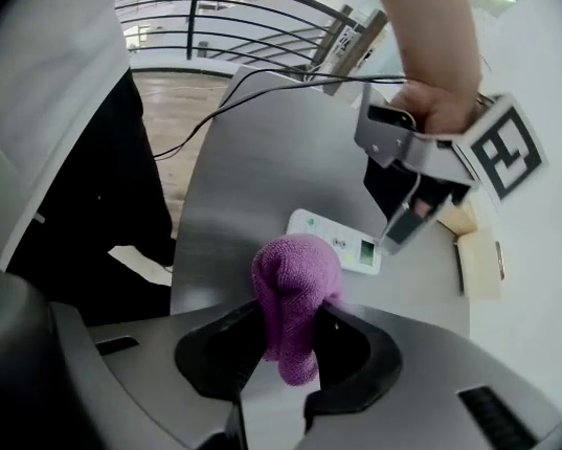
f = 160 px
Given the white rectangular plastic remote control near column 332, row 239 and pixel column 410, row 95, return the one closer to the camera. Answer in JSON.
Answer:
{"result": "pixel column 410, row 95"}
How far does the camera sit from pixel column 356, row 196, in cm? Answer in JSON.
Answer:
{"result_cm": 23.3}
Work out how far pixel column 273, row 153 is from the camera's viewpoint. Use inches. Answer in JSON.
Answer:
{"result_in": 8.1}
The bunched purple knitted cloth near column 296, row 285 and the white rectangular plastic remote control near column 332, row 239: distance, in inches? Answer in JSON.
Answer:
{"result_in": 4.5}
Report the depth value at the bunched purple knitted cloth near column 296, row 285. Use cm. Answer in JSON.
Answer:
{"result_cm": 7.9}
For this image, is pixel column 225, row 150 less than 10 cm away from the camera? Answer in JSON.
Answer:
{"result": false}
